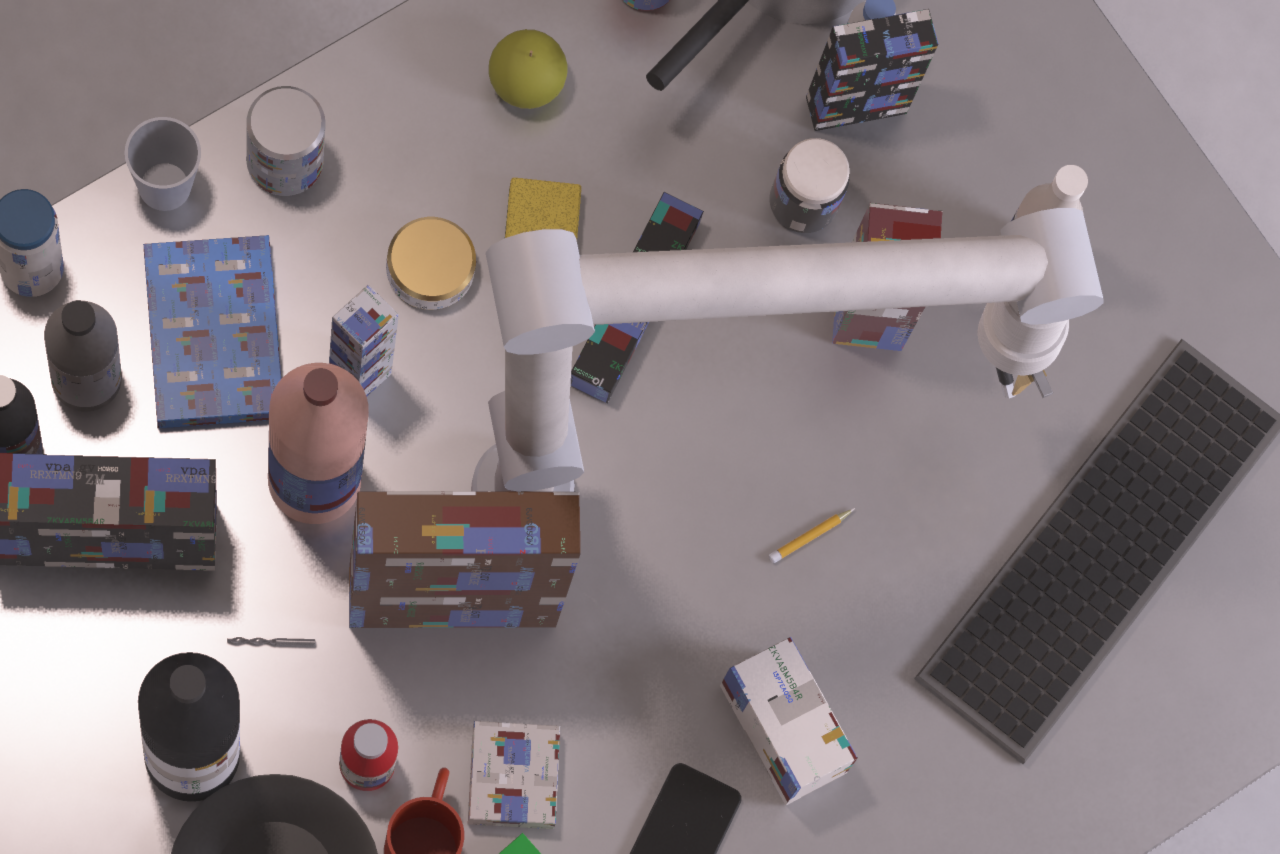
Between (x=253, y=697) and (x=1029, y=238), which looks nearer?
(x=1029, y=238)

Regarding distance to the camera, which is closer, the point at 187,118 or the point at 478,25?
the point at 478,25

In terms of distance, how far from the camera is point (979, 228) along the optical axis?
385.2 centimetres

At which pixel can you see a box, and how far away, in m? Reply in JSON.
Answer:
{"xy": [514, 775], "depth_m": 3.628}

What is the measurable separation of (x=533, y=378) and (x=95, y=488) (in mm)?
490

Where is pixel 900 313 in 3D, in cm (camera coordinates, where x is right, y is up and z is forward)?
(24.4, 10.6, 369.9)

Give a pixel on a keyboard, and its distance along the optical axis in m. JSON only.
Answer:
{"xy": [1100, 551], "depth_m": 3.758}

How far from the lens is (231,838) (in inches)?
142.18

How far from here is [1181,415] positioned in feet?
12.480

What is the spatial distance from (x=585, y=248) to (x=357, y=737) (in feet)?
1.840

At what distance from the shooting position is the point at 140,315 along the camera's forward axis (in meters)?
3.745

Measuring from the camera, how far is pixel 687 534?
3738 millimetres

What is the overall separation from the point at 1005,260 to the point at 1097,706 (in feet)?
1.964

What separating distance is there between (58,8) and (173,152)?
3.298 feet

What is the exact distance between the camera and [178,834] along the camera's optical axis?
359.4 cm

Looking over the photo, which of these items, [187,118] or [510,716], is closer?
[510,716]

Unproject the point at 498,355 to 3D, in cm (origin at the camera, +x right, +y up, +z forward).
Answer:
(-13.5, 6.8, 376.9)

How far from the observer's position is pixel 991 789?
369.8cm

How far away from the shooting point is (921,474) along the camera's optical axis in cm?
377.7
